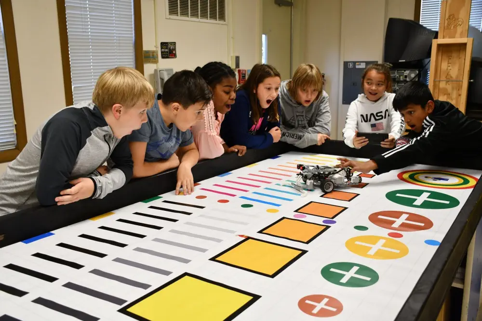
the dark-haired girl with braids seen at (216, 110) camera depth: 3.0m
the point at (251, 248) camera depth: 2.0m
the boy in blue t-shirt seen at (171, 130) camera depth: 2.6m
the lego robot camera depth: 2.5m
the point at (358, 253) camera depth: 2.0m
the point at (61, 263) camera depth: 1.9m
